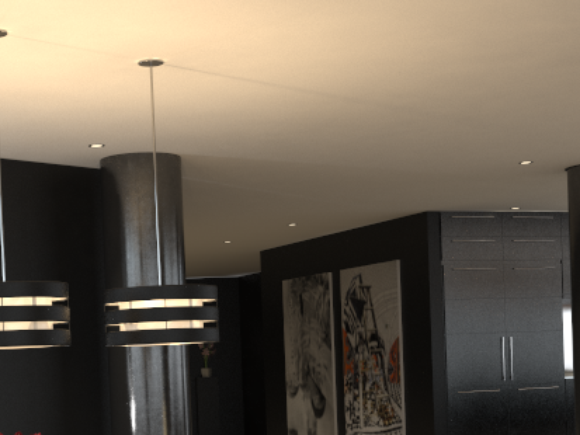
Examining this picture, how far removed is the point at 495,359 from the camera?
12.6 meters

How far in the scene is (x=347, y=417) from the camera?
536 inches

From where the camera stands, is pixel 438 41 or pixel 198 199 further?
pixel 198 199

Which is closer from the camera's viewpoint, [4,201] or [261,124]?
[261,124]

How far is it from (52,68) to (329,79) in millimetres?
1445

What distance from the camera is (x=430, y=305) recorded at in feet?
40.4

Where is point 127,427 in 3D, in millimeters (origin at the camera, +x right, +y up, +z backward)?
(-1074, -1383, -8102)

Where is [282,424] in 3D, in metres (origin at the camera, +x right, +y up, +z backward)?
(-0.07, -2.52, -15.06)

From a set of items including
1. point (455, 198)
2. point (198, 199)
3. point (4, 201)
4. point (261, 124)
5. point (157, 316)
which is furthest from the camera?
point (455, 198)

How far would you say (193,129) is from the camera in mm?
7627

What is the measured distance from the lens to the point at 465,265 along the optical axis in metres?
12.5

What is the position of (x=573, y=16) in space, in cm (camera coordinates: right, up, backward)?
(119, 84, -566)

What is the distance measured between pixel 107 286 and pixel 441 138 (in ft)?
7.90

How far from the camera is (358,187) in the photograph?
10530mm

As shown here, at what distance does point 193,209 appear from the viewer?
11.4 m

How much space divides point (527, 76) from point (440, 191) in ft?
14.3

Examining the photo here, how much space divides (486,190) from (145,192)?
394 cm

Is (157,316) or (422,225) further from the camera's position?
(422,225)

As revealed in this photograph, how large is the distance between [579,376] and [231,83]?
4654 millimetres

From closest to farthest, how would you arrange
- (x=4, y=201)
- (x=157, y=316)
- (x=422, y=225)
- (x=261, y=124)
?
(x=157, y=316)
(x=261, y=124)
(x=4, y=201)
(x=422, y=225)

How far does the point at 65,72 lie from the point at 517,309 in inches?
303

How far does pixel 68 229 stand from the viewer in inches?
335

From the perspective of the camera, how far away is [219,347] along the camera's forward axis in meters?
19.8
